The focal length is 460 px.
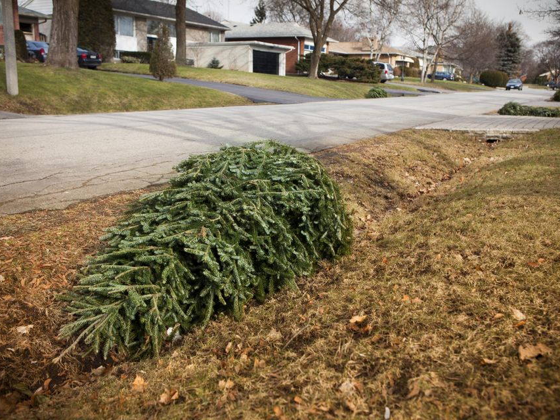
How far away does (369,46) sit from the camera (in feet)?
247

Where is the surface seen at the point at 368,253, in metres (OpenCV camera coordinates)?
(0.82, 0.41, 4.23)

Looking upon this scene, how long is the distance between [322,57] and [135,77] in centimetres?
2687

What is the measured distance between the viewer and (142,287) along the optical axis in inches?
115

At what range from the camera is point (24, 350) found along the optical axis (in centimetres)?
292

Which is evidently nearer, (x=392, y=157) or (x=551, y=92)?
(x=392, y=157)

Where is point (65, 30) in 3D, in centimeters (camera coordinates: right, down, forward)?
(-828, -695, 1777)

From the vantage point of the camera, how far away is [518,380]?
2189 mm

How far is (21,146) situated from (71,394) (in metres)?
6.06

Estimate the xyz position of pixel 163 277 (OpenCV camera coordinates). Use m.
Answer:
(-0.74, 0.43, 2.92)

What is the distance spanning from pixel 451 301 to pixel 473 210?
2000mm

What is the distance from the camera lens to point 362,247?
444cm

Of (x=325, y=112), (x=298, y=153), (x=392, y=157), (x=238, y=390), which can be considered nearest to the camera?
(x=238, y=390)

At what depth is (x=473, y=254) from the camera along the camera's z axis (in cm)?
372

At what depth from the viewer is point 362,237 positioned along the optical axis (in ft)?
15.6

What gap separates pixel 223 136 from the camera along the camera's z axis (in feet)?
29.7

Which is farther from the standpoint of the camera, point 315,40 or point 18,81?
point 315,40

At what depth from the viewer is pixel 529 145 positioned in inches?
351

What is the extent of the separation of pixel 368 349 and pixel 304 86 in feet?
88.8

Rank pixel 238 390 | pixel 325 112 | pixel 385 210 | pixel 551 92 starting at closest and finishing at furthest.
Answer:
1. pixel 238 390
2. pixel 385 210
3. pixel 325 112
4. pixel 551 92

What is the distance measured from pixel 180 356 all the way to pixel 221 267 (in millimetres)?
639

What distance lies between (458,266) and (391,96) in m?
27.3

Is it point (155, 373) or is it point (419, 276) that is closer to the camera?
point (155, 373)
